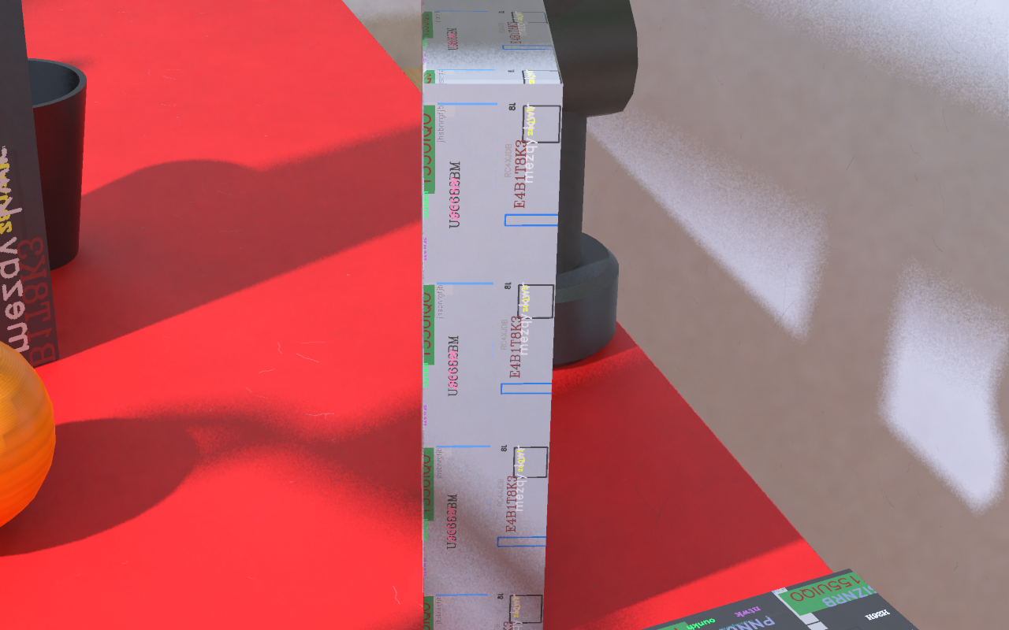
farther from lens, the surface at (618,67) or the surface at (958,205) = the surface at (958,205)
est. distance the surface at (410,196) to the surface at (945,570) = 0.544 m
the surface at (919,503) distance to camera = 1.219 m
